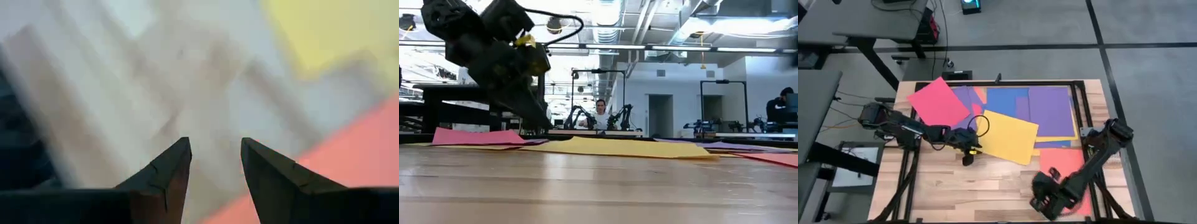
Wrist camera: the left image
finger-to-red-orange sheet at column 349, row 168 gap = 147 mm
